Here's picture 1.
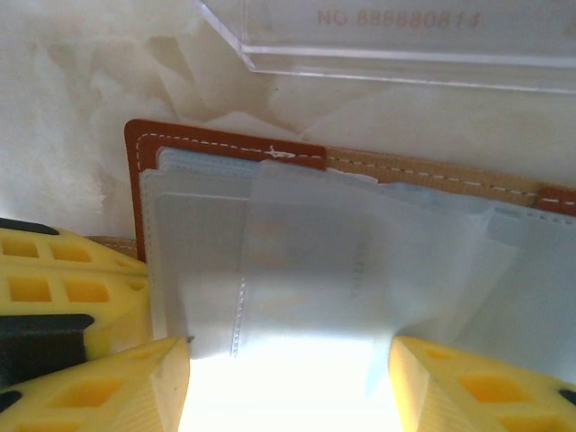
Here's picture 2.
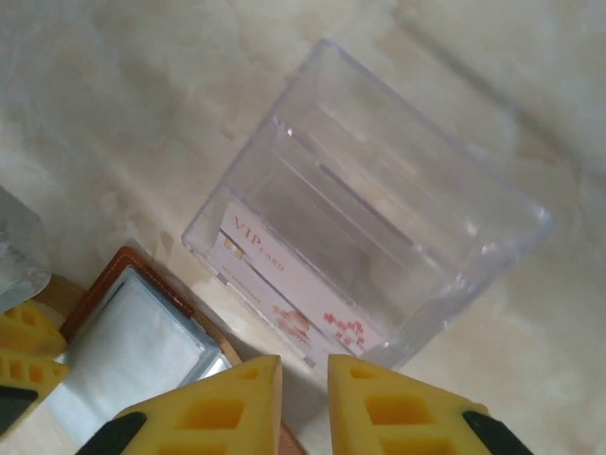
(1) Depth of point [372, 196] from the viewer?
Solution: 7.6 inches.
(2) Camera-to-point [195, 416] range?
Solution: 2.7 inches.
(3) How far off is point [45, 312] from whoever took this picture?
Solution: 8.9 inches.
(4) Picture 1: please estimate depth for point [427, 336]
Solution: 3.3 inches.
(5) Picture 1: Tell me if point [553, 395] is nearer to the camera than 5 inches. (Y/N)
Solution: Y.
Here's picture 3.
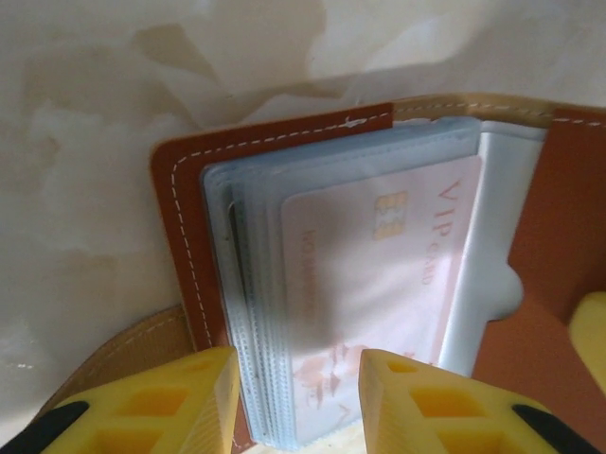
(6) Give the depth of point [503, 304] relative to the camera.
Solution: 4.3 inches.
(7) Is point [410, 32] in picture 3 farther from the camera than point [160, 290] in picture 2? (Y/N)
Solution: N.
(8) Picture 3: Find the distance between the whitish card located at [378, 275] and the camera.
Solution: 3.7 inches.
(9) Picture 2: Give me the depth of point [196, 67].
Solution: 8.3 inches.
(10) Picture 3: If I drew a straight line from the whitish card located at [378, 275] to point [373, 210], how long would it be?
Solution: 0.7 inches.
